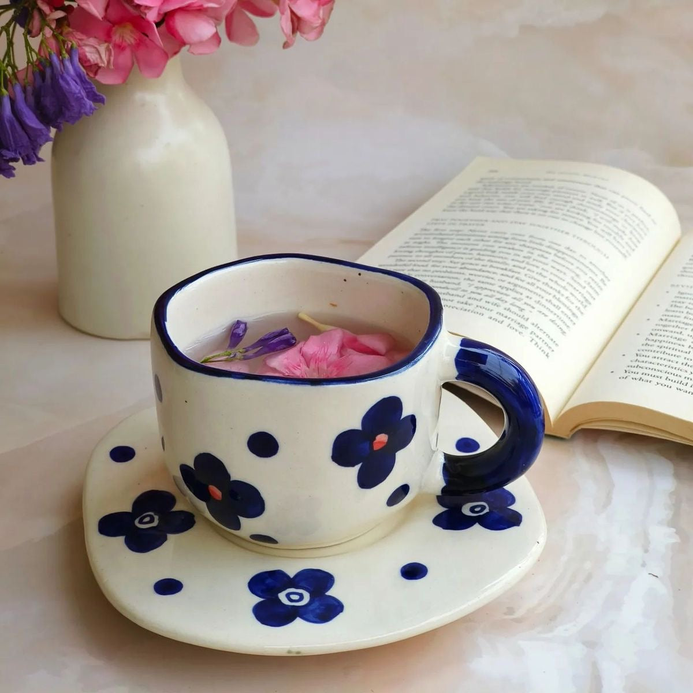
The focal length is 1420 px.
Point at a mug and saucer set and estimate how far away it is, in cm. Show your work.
Location: (312, 477)
Opposite edges: (84, 508), (541, 439)
Size in pixels = √((541 − 84)² + (508 − 439)²) = 462 px
True size ≈ 13.9 cm
Depth = focal length × true size ÷ size in pixels = 1420 × 13.9 ÷ 462 = 42.7 cm
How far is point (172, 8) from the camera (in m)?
0.505
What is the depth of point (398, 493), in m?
0.434
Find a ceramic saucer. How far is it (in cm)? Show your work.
Location: (298, 589)
Opposite edges: (87, 551), (531, 565)
Size in pixels = √((531 − 87)² + (565 − 551)²) = 444 px
True size ≈ 13.4 cm
Depth = focal length × true size ÷ size in pixels = 1420 × 13.4 ÷ 444 = 42.9 cm
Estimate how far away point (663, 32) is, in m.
0.846
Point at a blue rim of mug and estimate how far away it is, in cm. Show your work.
Location: (365, 377)
Opposite edges: (155, 325), (440, 323)
Size in pixels = √((440 − 155)² + (325 − 323)²) = 285 px
True size ≈ 8.5 cm
Depth = focal length × true size ÷ size in pixels = 1420 × 8.5 ÷ 285 = 42.4 cm
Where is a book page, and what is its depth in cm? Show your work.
Location: (536, 257)
Opposite edges: (364, 255), (660, 260)
Size in pixels = √((660 − 364)² + (260 − 255)²) = 296 px
True size ≈ 13.5 cm
Depth = focal length × true size ÷ size in pixels = 1420 × 13.5 ÷ 296 = 64.8 cm
